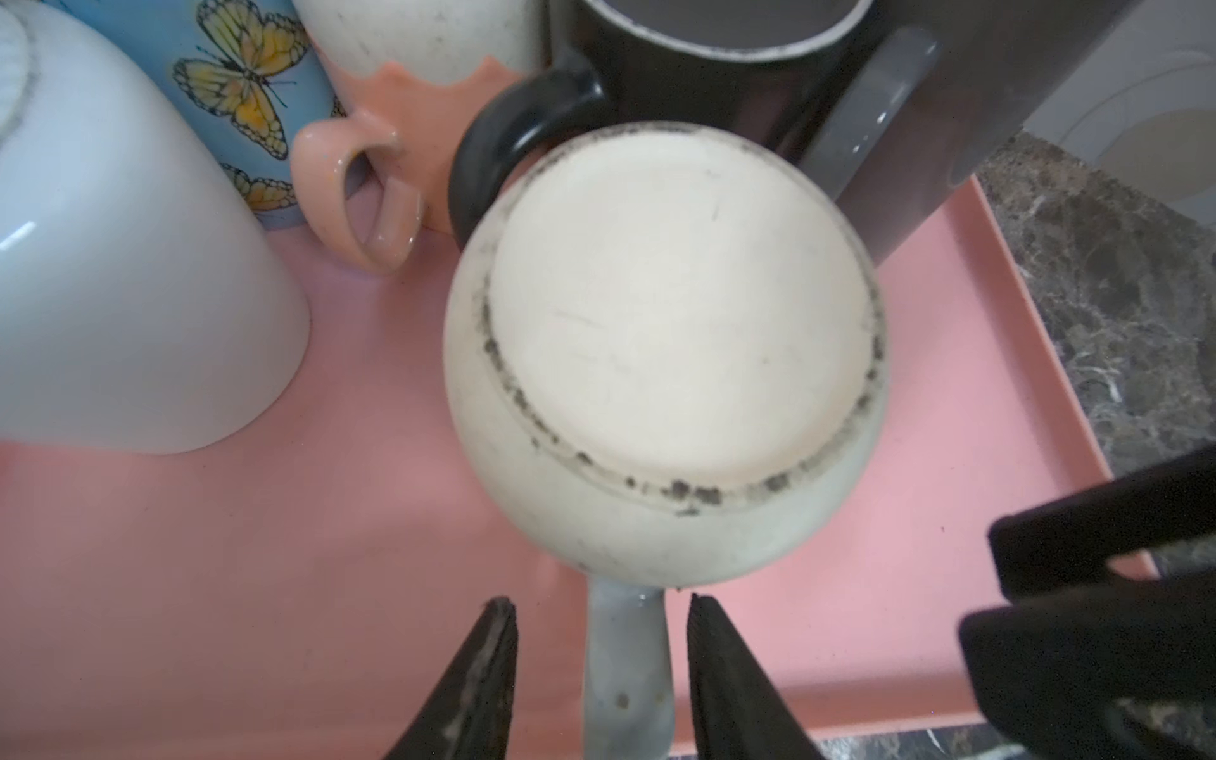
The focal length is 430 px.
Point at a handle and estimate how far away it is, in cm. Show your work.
Position in the image: (555, 104)
Endpoints: (449, 197), (596, 73)
Span in the image = sqrt((596 - 449)^2 + (197 - 73)^2) = 192 px
True span: about 4.5 cm
Distance = focal length * true span / span in the image = 430 * 4.5 / 192 = 10.1 cm
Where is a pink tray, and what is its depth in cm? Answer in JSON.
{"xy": [242, 592], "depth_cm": 13.2}
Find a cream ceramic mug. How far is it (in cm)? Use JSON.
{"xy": [415, 59], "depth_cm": 11.7}
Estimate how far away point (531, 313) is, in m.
0.062
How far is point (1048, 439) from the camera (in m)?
0.165
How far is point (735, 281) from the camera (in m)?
0.073
